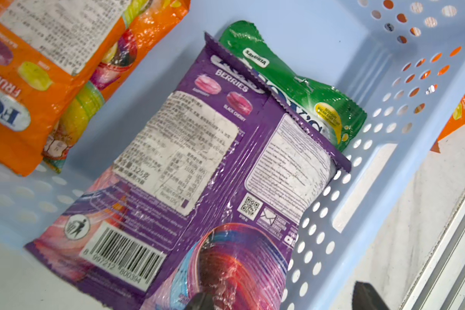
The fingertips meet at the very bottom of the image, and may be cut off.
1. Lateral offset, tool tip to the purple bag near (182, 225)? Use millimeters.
left by 48
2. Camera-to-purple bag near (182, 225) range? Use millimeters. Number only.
146
